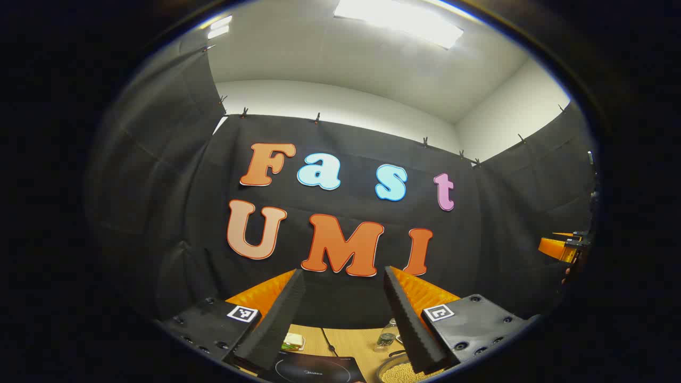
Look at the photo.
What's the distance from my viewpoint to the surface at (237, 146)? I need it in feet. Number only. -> 2.9
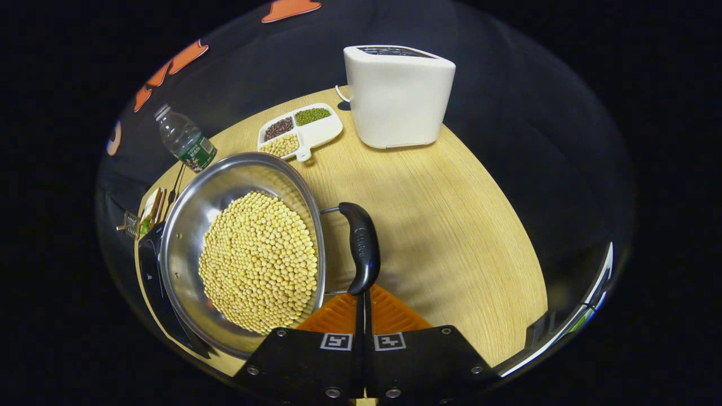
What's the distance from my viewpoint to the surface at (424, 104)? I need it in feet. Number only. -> 0.6
